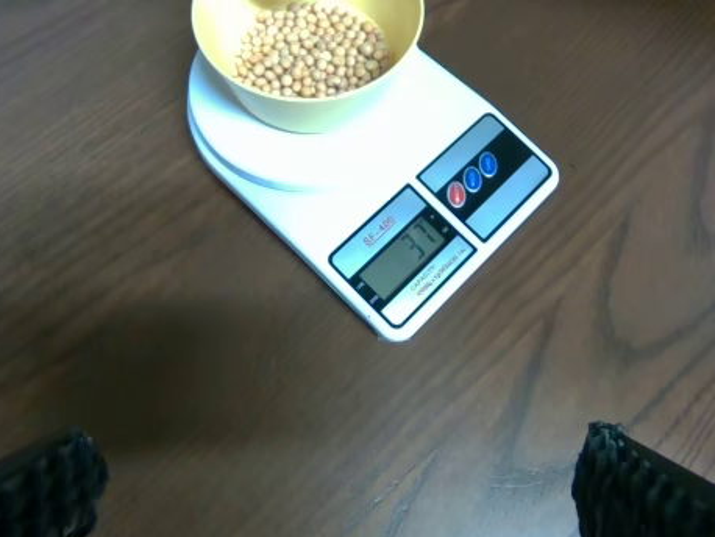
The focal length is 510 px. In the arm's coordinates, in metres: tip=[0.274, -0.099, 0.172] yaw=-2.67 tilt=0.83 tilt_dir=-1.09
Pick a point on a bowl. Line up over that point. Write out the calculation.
Bowl: at (311, 113)
Where the gripper would land: (342, 473)
Gap right in the picture: about -0.017 m
Gap up in the picture: about 0.167 m
Picture right, in the arm's axes = (cos(yaw), sin(yaw)) = (cos(-2.67), sin(-2.67)) = (-0.891, -0.454)
Picture up, in the arm's axes = (-sin(yaw), cos(yaw)) = (0.454, -0.891)
Move = gap right * picture right + gap up * picture up = -0.017 * (-0.891, -0.454) + 0.167 * (0.454, -0.891) = (0.091, -0.141) m
Target = tip + move = (0.274, -0.099) + (0.091, -0.141) = (0.365, -0.240) m
Length of the move = sqrt(0.091^2 + (-0.141)^2) = 0.168 m
Lined up before the move (within 0.02 m)? 0.168 >= 0.02, so no
